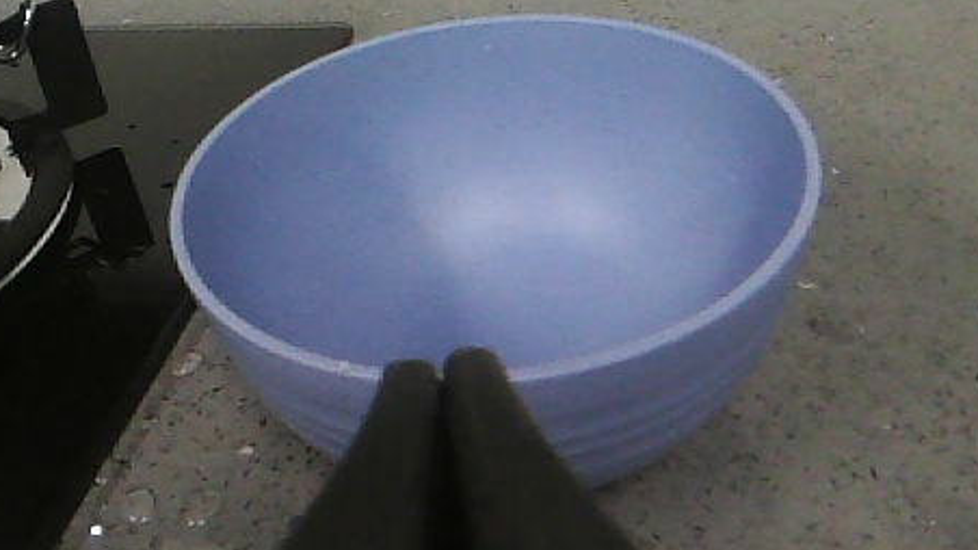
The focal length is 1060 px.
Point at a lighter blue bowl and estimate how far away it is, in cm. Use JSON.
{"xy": [578, 195], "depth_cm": 31.6}
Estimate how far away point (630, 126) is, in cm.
30.3
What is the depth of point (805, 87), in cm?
39.6
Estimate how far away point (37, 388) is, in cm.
30.1
